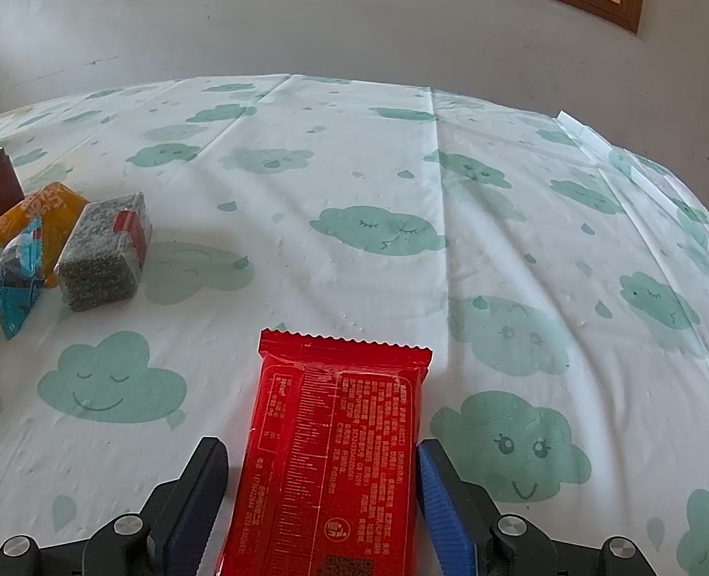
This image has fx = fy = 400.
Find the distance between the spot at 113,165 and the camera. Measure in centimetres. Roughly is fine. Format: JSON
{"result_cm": 28}

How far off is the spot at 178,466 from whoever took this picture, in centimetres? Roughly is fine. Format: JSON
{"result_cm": 11}

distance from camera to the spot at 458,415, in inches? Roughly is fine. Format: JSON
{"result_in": 5}

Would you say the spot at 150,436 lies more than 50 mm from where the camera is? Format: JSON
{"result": true}

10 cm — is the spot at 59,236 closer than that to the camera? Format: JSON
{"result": false}

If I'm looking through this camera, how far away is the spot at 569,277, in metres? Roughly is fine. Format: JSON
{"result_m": 0.20}

